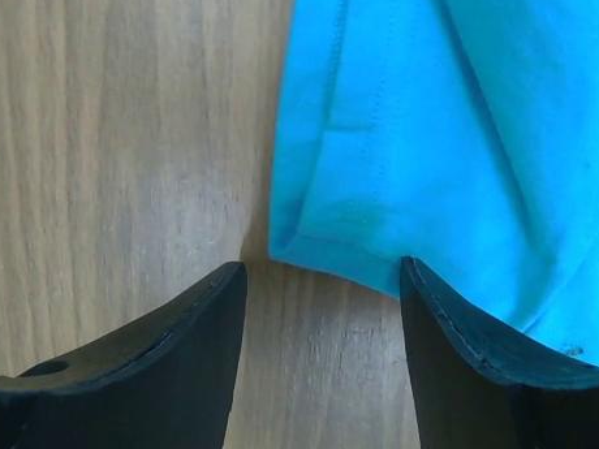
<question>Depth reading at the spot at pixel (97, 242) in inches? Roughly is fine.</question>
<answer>6</answer>
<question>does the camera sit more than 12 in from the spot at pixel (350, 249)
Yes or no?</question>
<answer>no</answer>
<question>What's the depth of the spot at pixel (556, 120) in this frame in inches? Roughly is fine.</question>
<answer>5</answer>
